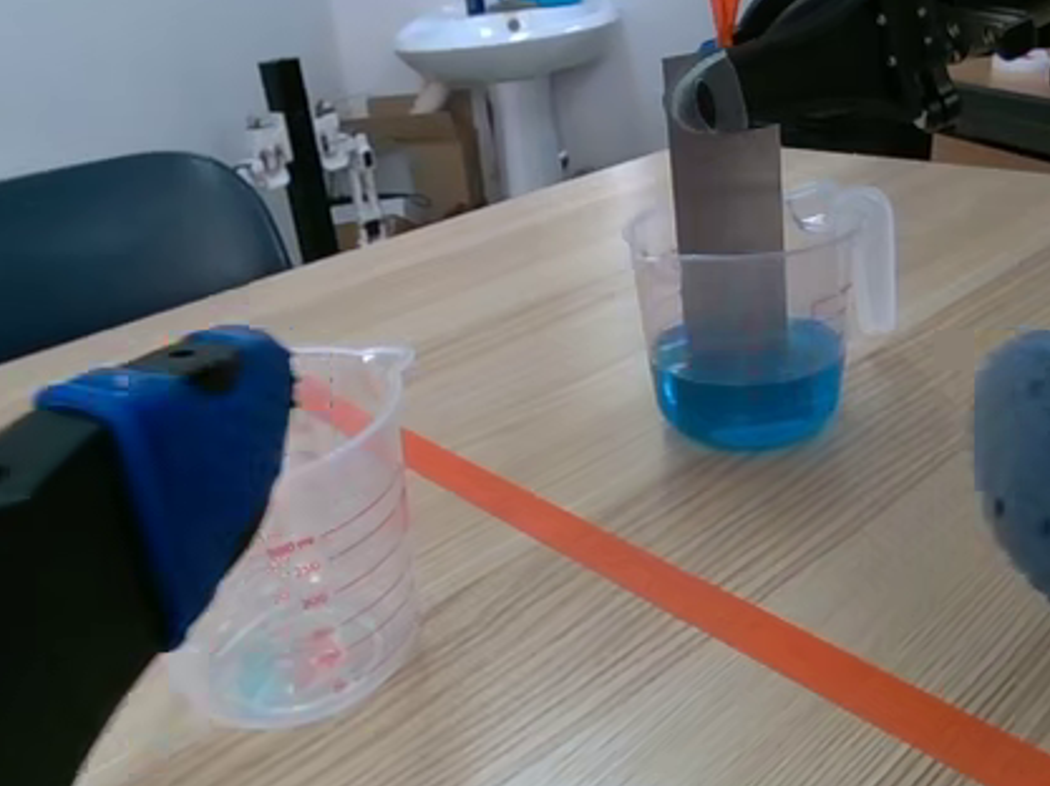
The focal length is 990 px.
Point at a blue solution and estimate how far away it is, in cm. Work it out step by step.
Position in the image: (764, 396)
Endpoints: (657, 393), (843, 381)
Size in pixels = √((843 − 657)² + (393 − 381)²) = 186 px
Real size ≈ 7.5 cm
Distance = focal length × real size / size in pixels = 990 × 7.5 / 186 = 39.9 cm
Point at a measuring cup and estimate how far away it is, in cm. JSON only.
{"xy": [746, 331], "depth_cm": 37.5}
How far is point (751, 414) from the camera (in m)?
0.392
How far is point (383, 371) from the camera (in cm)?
29.4
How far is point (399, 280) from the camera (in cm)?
65.7
